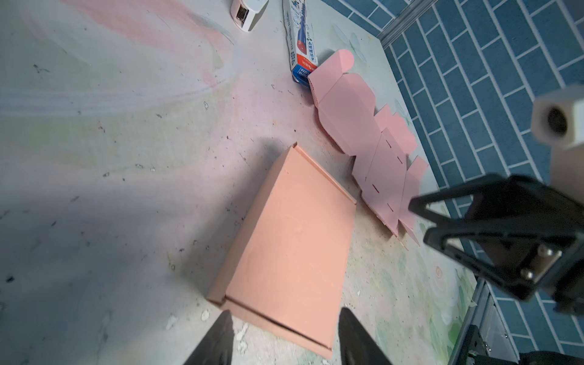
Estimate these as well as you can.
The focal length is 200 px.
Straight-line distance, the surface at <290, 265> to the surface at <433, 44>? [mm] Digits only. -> 765
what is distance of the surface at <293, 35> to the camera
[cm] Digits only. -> 31.7
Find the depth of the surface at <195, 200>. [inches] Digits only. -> 7.0
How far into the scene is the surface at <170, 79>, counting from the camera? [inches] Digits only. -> 7.7
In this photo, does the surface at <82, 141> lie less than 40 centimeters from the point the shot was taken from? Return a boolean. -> True
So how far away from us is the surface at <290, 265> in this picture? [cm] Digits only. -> 16.8
